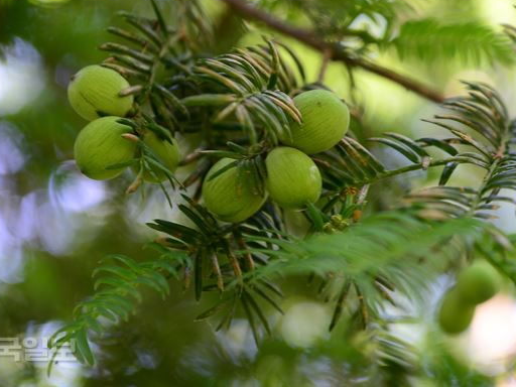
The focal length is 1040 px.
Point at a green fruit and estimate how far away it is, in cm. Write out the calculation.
Position in the image: (99, 93)
Endpoints: (69, 86), (133, 101)
Size in pixels = √((133 − 69)² + (101 − 86)²) = 66 px
True size ≈ 2.5 cm
Depth = focal length × true size ÷ size in pixels = 1040 × 2.5 ÷ 66 = 39.4 cm
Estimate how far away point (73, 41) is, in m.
0.583
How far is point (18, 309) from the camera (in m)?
0.575
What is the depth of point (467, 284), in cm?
38.2
